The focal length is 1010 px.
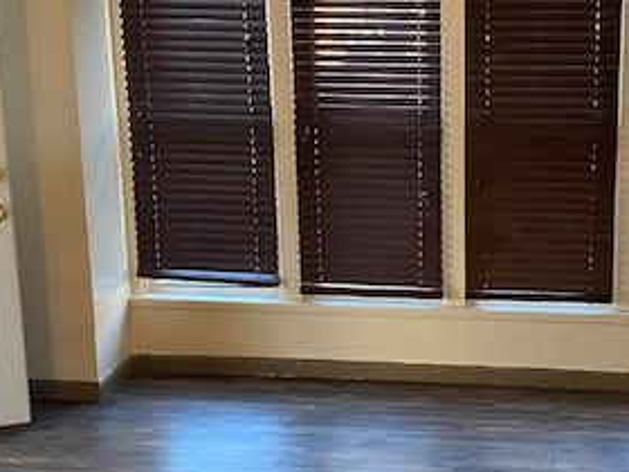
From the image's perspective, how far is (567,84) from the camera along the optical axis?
4283mm

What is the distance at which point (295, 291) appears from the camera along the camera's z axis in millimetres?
4865

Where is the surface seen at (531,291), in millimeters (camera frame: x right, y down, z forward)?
(991, 252, 4553)

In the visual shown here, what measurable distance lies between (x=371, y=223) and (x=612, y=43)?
1.35 m

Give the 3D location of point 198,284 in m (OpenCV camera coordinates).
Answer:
(-0.55, 0.23, 5.01)

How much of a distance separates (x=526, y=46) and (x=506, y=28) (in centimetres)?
12

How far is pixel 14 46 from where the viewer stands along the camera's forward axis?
176 inches

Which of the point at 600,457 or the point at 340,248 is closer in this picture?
the point at 600,457

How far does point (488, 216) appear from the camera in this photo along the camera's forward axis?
4531mm

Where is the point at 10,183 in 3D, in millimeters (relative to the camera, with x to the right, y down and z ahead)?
(-1287, -226, 4535)

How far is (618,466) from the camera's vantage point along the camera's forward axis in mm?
3747

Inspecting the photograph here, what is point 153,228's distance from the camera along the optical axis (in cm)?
494

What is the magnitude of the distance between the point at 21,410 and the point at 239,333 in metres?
1.04

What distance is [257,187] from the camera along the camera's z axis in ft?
15.7

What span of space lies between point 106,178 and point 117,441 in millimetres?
1226

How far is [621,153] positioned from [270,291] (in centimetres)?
178

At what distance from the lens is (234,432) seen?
427cm

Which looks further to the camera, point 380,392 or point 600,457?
point 380,392

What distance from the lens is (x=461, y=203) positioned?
180 inches

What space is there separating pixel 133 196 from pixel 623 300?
2.34 m
